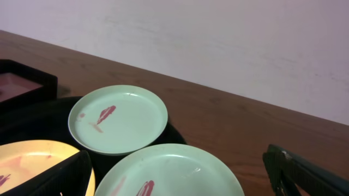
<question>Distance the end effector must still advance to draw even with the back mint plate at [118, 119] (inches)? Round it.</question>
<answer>9 inches</answer>
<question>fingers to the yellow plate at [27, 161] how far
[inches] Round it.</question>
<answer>11 inches</answer>
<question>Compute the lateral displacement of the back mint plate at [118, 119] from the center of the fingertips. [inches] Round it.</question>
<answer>4 inches left</answer>
